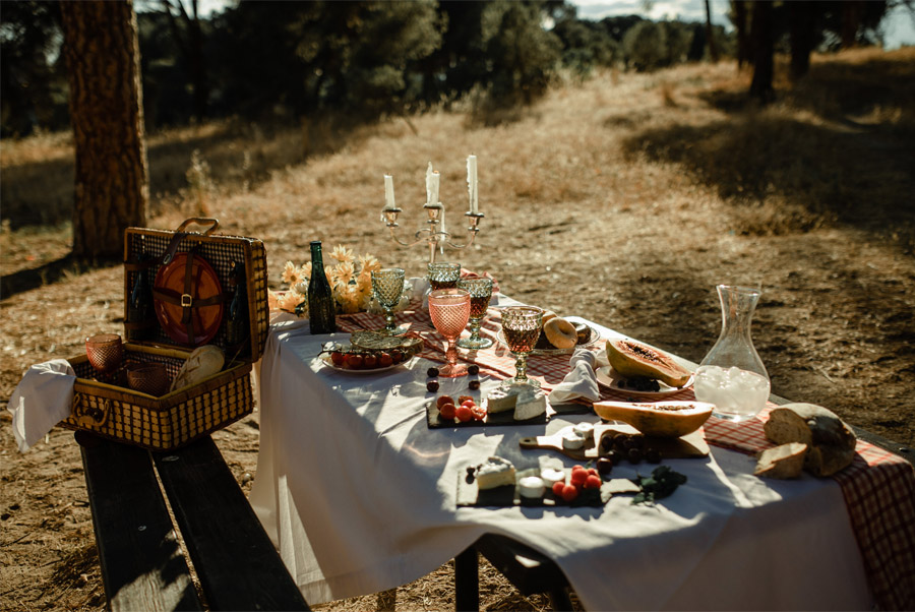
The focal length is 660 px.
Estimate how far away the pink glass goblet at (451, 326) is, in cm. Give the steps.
Edge pixels: (448, 288), (453, 377)
Physical size ≈ 29.0 cm
Size in the image = √((453 - 448)² + (377 - 288)²) = 89 px
Distance from the camera = focal length · physical size / size in the image = 660 · 29.0 / 89 = 215.1 cm
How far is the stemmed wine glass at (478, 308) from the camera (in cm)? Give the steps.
Edge pixels: (475, 276), (475, 349)
Physical size ≈ 26.0 cm
Size in the image = 349 - 276 = 73 px
Distance from the camera = focal length · physical size / size in the image = 660 · 26.0 / 73 = 235.1 cm
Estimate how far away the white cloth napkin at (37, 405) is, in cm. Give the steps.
Edge pixels: (12, 425), (74, 371)
Physical size ≈ 29.0 cm
Size in the image = √((74 - 12)² + (425 - 371)²) = 82 px
Distance from the camera = focal length · physical size / size in the image = 660 · 29.0 / 82 = 233.4 cm
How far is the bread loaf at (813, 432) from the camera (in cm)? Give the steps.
Edge pixels: (776, 407), (848, 464)
Physical size ≈ 20.4 cm
Size in the image = √((848 - 776)² + (464 - 407)²) = 92 px
Distance from the camera = focal length · physical size / size in the image = 660 · 20.4 / 92 = 146.3 cm
